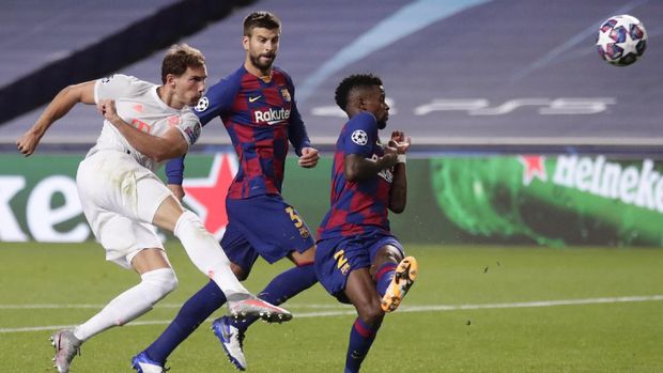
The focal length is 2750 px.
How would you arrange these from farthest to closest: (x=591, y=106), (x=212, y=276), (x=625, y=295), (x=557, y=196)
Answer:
1. (x=591, y=106)
2. (x=557, y=196)
3. (x=625, y=295)
4. (x=212, y=276)

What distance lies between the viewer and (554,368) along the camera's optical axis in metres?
15.4

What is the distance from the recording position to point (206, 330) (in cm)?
1948

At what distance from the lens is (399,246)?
45.6ft

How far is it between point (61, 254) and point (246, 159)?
16990 millimetres

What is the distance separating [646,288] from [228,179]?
8.82m

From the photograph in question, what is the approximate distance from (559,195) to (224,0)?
15.9 m

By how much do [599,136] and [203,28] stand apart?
381 inches

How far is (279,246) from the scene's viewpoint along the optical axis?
49.0ft

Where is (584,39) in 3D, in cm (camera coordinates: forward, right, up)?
(4284, 394, 230)

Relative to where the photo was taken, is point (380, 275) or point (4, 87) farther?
point (4, 87)

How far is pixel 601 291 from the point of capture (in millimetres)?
24531

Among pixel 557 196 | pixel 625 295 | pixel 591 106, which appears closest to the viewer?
pixel 625 295

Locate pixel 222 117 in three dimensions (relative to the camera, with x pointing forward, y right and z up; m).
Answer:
(15.62, -0.62, 0.40)

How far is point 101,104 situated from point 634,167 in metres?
19.4

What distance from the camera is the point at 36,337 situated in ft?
60.5

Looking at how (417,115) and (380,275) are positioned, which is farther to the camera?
(417,115)

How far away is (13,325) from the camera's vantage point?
65.0ft

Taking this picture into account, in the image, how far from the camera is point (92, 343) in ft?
59.2

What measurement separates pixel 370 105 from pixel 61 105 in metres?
1.60

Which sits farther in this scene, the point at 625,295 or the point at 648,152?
the point at 648,152

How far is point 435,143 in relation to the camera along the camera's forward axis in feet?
113

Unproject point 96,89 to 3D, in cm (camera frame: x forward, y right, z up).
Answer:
(1380, -118, 49)
